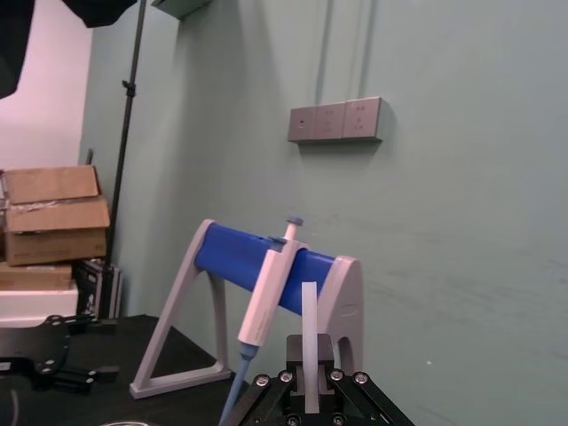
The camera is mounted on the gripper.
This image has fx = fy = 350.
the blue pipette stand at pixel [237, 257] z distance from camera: 477 millimetres
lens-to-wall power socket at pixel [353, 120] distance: 785 millimetres
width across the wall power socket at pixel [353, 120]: 93 millimetres
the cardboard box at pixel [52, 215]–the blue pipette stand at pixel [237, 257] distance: 1478 millimetres
